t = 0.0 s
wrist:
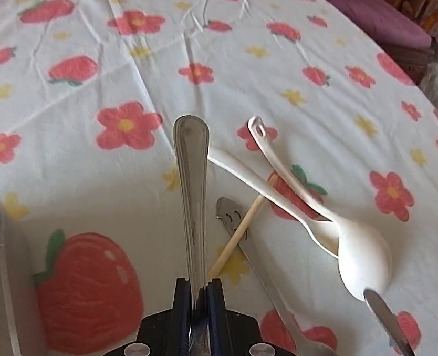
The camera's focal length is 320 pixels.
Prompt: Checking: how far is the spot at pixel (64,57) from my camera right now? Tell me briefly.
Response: Somewhere near 29.7 cm.

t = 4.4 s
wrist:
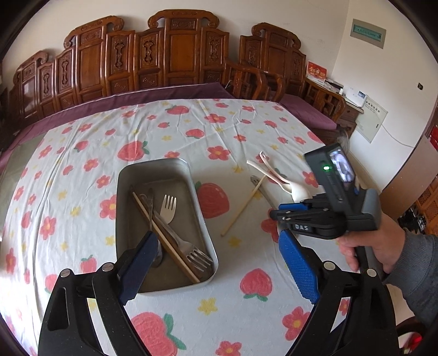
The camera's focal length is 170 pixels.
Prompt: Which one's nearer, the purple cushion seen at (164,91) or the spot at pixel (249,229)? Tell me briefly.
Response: The spot at pixel (249,229) is the nearer one.

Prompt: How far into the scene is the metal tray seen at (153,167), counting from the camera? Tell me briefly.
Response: Estimated at 28.5 cm.

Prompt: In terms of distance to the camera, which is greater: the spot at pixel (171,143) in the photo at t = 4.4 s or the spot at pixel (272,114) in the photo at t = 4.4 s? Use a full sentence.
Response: The spot at pixel (272,114) in the photo at t = 4.4 s, it's more distant.

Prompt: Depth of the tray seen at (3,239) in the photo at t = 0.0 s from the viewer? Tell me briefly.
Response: Maybe 13.1 cm.

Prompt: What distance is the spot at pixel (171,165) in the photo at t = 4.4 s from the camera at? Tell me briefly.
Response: Roughly 29.4 cm from the viewpoint.

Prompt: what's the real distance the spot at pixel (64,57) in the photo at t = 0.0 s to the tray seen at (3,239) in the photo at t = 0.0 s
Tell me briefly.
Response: Approximately 23.7 cm.

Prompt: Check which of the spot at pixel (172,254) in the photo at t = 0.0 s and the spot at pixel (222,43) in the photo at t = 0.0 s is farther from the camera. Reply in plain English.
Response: Probably the spot at pixel (222,43) in the photo at t = 0.0 s.

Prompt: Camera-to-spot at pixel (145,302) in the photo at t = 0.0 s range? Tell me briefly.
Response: Somewhere near 18.0 cm.

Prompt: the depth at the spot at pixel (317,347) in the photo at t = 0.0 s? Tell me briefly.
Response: It's 17.3 cm away.

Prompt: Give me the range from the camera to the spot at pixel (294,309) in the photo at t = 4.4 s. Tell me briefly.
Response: Estimated at 18.9 cm.

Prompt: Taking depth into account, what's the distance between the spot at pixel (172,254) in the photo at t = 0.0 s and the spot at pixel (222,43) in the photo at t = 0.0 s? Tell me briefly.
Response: 26.1 cm

